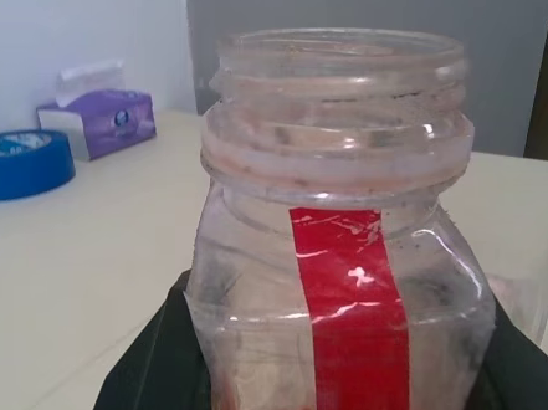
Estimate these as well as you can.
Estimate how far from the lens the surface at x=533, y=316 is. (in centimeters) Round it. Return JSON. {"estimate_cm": 30}
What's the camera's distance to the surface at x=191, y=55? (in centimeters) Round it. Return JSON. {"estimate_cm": 84}
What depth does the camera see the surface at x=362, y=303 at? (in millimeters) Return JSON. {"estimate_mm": 60}
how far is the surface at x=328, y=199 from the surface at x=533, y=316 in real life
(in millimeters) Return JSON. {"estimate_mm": 287}
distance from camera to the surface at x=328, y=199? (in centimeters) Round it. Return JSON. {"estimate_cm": 6}
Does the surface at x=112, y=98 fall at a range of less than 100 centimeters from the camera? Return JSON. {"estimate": true}
